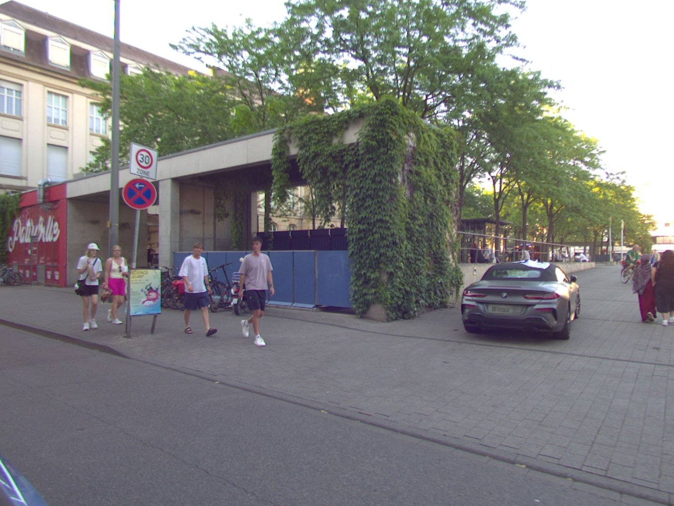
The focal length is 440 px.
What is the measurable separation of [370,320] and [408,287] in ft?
3.84

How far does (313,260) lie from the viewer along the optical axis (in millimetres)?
11759

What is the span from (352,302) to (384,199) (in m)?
2.58

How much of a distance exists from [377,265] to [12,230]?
86.0 feet

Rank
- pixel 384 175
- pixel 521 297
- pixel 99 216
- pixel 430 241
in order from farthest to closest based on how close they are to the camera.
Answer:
pixel 99 216 > pixel 430 241 > pixel 384 175 > pixel 521 297

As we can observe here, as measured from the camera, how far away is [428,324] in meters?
10.0

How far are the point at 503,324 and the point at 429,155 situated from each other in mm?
5493

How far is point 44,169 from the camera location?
129 feet

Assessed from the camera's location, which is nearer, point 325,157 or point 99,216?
point 325,157

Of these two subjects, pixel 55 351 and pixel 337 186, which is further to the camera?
pixel 337 186

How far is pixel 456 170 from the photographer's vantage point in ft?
42.8

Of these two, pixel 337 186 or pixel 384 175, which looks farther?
pixel 337 186

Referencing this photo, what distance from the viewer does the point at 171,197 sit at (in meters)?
16.0

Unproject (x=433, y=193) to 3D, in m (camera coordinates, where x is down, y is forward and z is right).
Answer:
(-1.56, 11.89, 2.64)

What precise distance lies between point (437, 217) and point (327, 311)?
3908 mm

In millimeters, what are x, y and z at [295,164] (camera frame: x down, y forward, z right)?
(-2688, 13851, -1262)

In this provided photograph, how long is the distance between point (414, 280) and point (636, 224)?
70.1 meters

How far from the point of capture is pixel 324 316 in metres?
11.0

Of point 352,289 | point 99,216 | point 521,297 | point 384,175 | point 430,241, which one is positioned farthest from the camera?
point 99,216

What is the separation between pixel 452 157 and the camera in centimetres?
1269

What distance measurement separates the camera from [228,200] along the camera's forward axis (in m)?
15.5

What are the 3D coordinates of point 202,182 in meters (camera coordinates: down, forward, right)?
(-2.69, 17.49, -5.25)

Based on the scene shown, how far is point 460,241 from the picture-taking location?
1320cm
